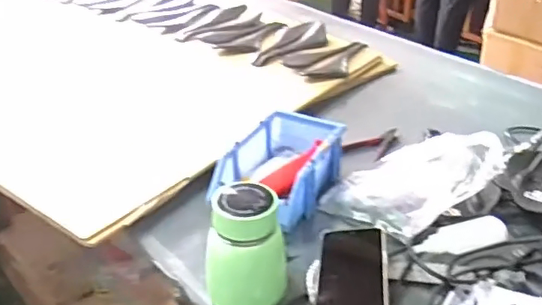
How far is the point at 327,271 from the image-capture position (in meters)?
0.602

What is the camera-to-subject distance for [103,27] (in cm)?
131.4

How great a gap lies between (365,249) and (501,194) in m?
0.232

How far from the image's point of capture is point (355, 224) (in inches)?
26.82

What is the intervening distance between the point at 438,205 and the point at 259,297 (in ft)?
0.760

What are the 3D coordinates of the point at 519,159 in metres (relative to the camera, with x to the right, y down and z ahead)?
(0.347, 0.011, 0.709)

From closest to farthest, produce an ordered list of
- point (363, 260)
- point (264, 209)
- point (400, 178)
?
point (264, 209)
point (363, 260)
point (400, 178)

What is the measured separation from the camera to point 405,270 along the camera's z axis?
0.606 metres

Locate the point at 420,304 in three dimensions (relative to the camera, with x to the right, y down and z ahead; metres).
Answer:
(0.164, 0.163, 0.582)

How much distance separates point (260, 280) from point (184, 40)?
30.38 inches

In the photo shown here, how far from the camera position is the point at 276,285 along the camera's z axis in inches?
22.93

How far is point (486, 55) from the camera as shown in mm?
1971

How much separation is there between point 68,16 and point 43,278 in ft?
2.319

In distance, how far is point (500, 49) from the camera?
190.2 centimetres

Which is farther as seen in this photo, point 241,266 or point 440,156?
point 440,156

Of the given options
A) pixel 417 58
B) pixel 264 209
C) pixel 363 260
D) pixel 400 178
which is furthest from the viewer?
pixel 417 58

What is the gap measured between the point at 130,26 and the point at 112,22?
60 millimetres

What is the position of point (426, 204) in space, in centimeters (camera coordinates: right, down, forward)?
(19.1, 6.3, 63.9)

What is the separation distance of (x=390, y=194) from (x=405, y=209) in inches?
1.05

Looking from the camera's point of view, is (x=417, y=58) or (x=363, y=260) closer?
(x=363, y=260)

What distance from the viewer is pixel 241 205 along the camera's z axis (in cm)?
53.7

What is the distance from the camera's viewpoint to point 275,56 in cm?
107.2

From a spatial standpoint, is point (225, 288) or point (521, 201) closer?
point (225, 288)
